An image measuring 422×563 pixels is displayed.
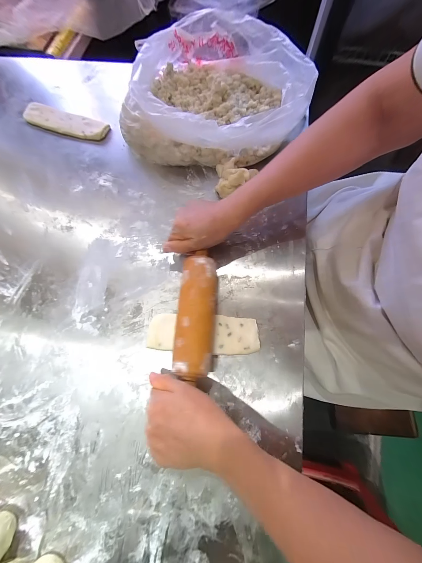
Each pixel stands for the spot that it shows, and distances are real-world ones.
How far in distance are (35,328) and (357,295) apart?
1.656ft

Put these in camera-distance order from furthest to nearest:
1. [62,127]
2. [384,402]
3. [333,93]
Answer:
1. [333,93]
2. [62,127]
3. [384,402]

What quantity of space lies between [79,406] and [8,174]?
1.635 feet

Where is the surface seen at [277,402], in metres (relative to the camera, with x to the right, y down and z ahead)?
(0.097, 0.176, 0.319)

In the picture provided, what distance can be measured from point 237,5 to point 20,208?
941 millimetres

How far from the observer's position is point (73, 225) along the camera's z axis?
42.0 centimetres

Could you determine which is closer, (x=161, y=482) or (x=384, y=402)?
(x=161, y=482)

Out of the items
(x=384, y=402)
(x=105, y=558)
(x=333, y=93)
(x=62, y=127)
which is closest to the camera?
(x=105, y=558)

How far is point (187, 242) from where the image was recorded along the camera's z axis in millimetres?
334

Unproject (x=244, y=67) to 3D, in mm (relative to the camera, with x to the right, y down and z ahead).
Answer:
(67, -422, 433)

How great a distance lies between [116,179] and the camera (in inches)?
17.72

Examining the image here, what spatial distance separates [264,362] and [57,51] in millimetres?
964

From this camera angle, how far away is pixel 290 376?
327 millimetres

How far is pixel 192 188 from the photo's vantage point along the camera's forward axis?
438mm

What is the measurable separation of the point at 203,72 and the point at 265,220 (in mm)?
335

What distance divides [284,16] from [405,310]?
115.0 centimetres

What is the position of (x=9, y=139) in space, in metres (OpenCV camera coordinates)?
(-0.446, -0.314, 0.487)

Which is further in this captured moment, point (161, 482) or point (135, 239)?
point (135, 239)

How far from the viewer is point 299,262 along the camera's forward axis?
1.241 feet

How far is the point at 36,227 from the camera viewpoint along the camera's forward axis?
41.9 cm

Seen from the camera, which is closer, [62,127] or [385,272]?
[385,272]

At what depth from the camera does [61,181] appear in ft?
1.477

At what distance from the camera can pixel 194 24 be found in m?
0.422
